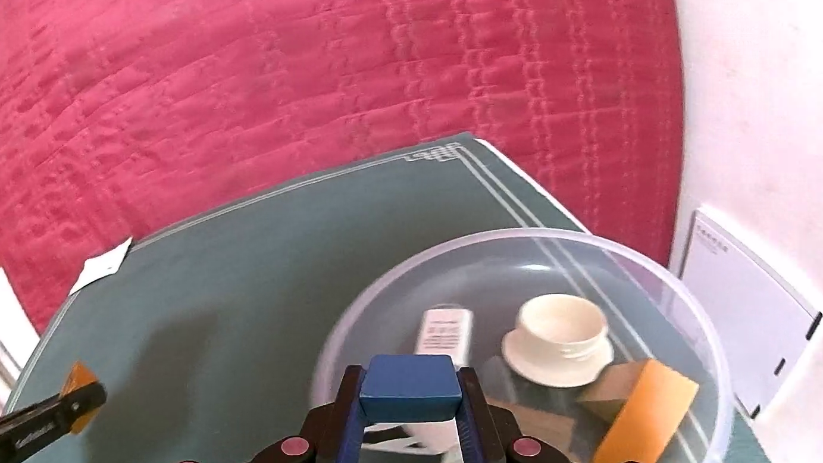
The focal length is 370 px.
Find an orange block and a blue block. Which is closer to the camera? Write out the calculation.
Orange block: at (660, 400), depth ~ 13.0 cm
Blue block: at (401, 389), depth ~ 10.4 cm
Compare the depths: 10.4 < 13.0
Answer: blue block
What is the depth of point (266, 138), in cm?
52.3
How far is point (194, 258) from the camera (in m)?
0.423
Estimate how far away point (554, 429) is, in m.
0.146
